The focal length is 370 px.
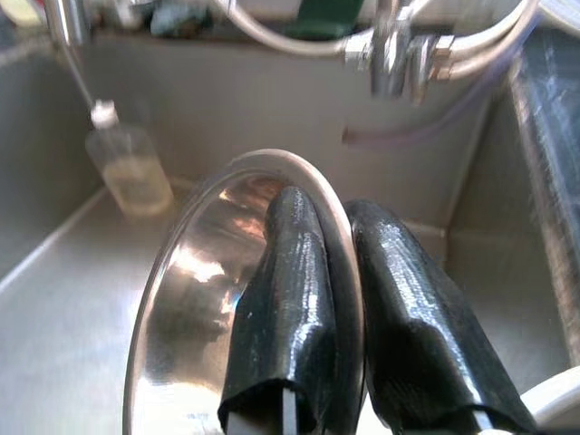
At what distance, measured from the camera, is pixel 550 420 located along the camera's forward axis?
0.291ft

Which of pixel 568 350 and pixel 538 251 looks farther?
pixel 538 251

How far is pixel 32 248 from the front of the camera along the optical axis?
1.589 feet

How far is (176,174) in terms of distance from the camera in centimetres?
55.3

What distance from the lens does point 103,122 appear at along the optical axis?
43.9 cm

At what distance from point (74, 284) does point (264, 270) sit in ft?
1.63

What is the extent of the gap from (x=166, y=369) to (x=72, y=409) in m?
0.29

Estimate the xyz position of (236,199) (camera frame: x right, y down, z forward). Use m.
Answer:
(-0.022, -0.005, 0.154)

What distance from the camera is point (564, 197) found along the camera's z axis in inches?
7.26

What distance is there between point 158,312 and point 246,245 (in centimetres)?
5.3

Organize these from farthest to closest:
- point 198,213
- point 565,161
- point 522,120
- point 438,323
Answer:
1. point 522,120
2. point 565,161
3. point 198,213
4. point 438,323

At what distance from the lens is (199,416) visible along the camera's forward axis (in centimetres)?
15.1

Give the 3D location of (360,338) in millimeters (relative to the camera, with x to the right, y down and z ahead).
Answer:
(13, 24, 67)

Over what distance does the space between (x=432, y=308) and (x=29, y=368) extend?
0.48m

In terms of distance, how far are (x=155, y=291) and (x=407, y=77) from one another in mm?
195

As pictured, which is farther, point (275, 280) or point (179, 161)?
point (179, 161)

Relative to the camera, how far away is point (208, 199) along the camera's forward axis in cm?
16.1

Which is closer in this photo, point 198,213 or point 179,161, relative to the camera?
point 198,213

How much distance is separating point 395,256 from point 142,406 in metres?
0.14

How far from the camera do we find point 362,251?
7.1 cm

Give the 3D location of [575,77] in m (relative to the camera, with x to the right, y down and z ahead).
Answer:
(0.219, -0.101, 0.277)

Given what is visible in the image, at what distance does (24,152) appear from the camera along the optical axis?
1.464ft

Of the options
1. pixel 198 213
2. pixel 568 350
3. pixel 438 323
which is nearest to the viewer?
pixel 438 323
